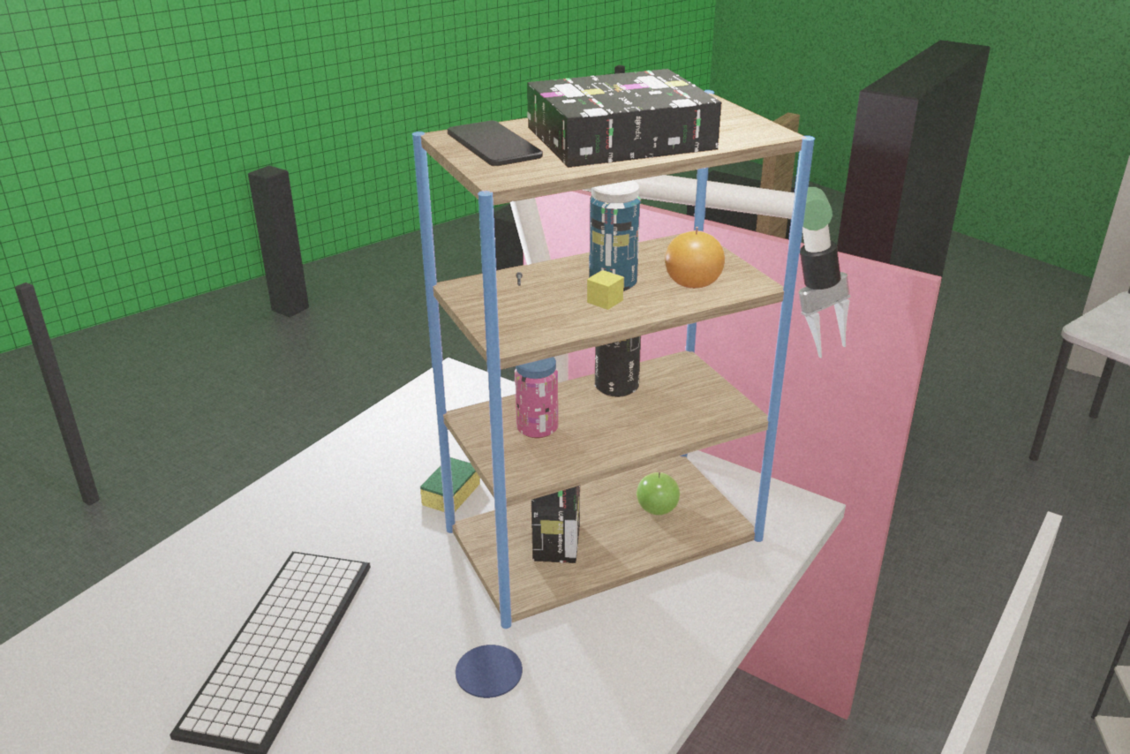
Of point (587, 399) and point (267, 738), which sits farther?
point (587, 399)

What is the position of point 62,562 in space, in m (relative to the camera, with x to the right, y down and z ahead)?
(-1.389, 0.514, 2.779)

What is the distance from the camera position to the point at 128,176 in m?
3.809

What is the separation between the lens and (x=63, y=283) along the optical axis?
3.817 metres

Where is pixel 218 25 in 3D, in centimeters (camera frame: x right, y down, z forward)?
(-130.7, -132.7, 379.4)

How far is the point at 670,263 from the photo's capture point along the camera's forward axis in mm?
1365

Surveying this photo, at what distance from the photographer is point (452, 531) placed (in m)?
1.633

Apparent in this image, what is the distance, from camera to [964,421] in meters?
3.355

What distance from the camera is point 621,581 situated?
152.2 centimetres

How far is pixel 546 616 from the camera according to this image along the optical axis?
147.2 centimetres

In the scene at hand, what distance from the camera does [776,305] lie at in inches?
76.31

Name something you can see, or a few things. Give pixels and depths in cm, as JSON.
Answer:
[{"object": "coaster", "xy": [488, 671], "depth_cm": 137.9}, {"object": "sponge", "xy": [460, 487], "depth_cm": 167.4}]

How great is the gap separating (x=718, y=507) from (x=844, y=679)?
2.769 feet

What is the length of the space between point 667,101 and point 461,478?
758mm

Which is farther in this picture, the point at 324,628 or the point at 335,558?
the point at 335,558

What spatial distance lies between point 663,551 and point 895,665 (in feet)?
3.859

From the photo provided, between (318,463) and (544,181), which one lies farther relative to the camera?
(318,463)

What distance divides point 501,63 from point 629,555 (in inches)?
141.21
